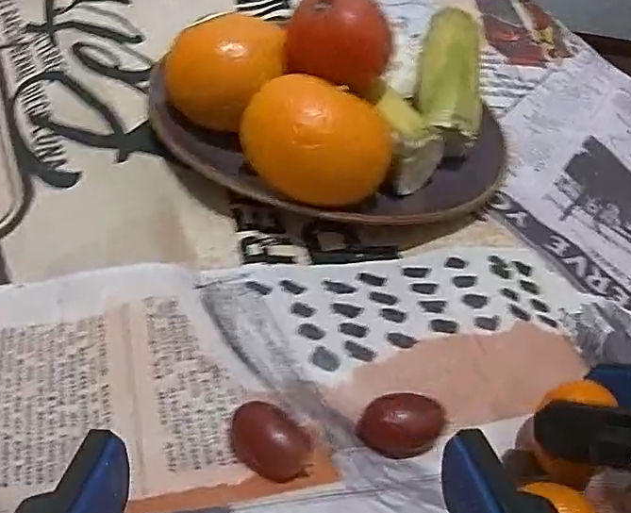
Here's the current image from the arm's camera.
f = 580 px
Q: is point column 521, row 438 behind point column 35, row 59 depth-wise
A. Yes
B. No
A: B.
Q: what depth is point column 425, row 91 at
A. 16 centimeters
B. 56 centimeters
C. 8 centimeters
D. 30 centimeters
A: D.
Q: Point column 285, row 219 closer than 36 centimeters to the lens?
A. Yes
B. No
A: A.
